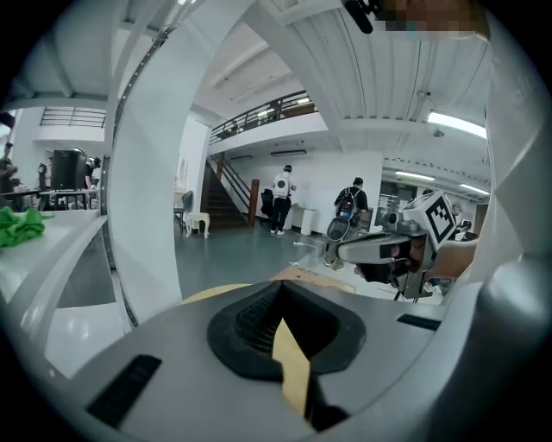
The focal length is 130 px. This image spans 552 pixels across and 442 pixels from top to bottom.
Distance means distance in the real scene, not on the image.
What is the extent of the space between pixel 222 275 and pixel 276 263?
755 millimetres

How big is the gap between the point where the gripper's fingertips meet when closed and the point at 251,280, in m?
1.424

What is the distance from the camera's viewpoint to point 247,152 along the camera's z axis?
4.586m

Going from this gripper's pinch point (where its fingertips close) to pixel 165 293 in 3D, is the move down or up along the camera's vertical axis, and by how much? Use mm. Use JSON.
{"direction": "down", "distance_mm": 264}

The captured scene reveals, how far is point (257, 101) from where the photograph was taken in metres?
4.355

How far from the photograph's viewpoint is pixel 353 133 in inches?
101.35

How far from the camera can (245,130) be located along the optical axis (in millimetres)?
3641

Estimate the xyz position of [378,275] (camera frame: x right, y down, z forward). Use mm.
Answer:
(161, 92, 168)

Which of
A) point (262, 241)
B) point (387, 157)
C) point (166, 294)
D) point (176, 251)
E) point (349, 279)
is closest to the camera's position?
point (166, 294)

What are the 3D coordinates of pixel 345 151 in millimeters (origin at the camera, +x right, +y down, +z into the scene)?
(1960, -1937, 3272)

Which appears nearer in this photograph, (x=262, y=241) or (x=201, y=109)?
(x=262, y=241)

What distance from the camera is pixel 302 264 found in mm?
1881

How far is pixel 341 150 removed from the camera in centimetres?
335.2

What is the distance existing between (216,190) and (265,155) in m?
2.144

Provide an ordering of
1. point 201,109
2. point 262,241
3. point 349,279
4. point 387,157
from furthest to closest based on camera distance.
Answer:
point 201,109, point 387,157, point 262,241, point 349,279

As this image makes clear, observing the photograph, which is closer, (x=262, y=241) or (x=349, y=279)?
(x=349, y=279)

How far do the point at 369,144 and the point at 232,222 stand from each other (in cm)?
426.6

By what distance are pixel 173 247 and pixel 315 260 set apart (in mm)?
2365

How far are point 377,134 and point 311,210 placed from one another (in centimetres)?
255.9

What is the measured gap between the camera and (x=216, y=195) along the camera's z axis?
3.674 meters

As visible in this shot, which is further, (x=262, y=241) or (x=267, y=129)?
(x=267, y=129)

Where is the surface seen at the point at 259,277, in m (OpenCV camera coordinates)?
(-0.212, 0.684, 1.417)

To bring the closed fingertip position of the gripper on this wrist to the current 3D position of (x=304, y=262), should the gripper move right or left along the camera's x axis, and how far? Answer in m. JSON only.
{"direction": "right", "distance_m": 0.409}

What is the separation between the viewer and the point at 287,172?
308.1 cm

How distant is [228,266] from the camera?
1.537 m

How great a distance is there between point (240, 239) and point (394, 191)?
19.546 ft

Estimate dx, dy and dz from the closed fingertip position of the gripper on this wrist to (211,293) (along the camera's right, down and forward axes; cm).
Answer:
(-28.8, 26.5, 36.5)
